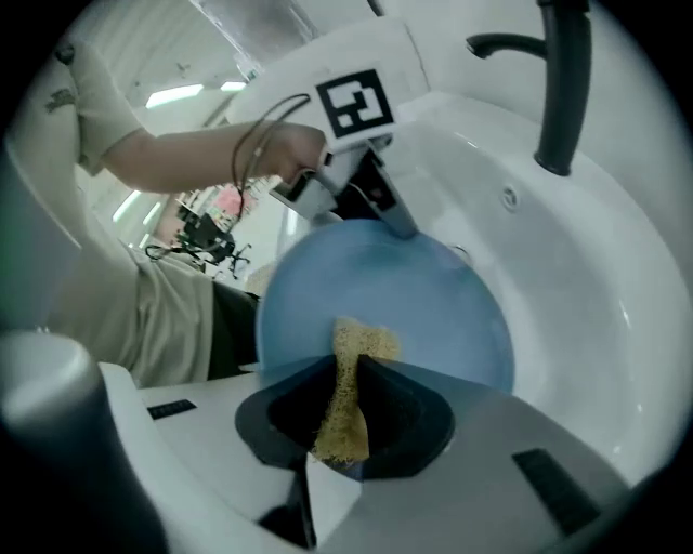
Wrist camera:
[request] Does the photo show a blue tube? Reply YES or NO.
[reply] NO
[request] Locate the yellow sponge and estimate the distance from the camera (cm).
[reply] (352,368), 10.3 centimetres
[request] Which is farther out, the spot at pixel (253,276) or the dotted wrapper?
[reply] not in frame
